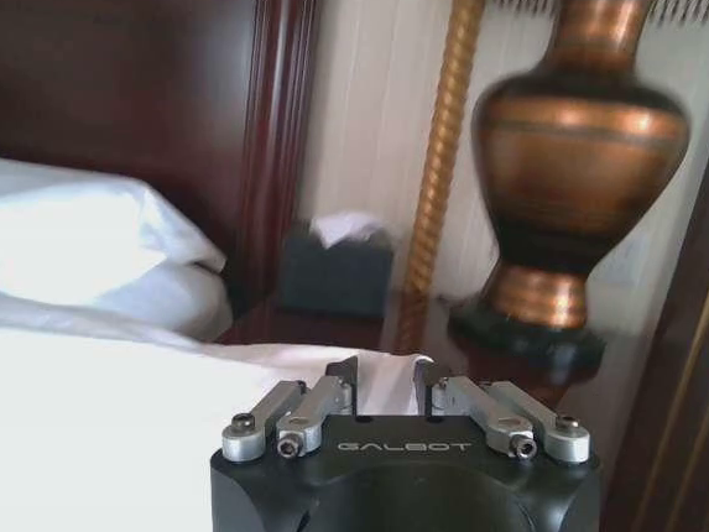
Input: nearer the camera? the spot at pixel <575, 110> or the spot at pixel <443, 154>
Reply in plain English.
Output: Between the spot at pixel <575, 110> and the spot at pixel <443, 154>, the lens is nearest to the spot at pixel <575, 110>.
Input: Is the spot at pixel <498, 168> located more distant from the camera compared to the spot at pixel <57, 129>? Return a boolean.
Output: false
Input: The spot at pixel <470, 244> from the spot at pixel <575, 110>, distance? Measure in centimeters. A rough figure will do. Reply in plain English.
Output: The 3D distance between the spot at pixel <470, 244> and the spot at pixel <575, 110> comes to 41 cm.
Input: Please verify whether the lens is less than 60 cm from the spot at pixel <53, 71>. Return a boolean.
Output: false
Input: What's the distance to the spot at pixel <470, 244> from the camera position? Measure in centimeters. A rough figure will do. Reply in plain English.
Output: The distance between the lens and the spot at pixel <470, 244> is 88 cm.
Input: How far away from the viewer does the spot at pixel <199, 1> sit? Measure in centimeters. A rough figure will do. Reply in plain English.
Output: The spot at pixel <199, 1> has a depth from the camera of 78 cm.
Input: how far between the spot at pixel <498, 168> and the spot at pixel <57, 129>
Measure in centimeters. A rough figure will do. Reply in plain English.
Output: The distance separating the spot at pixel <498, 168> and the spot at pixel <57, 129> is roughly 77 cm.
